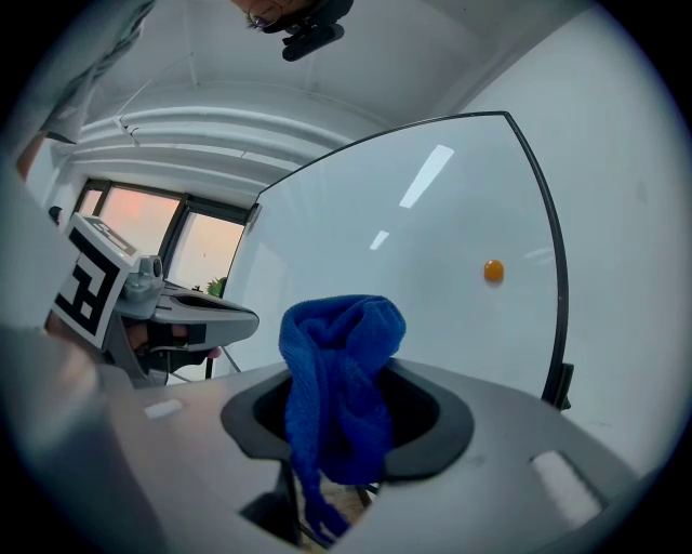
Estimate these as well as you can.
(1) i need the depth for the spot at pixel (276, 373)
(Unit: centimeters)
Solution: around 7.4 centimeters
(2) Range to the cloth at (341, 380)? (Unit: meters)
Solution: around 0.079 meters
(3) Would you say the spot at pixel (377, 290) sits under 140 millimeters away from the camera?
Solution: no
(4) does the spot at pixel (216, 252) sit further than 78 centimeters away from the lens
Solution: yes
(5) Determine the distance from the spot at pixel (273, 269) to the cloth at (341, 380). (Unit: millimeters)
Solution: around 510 millimeters
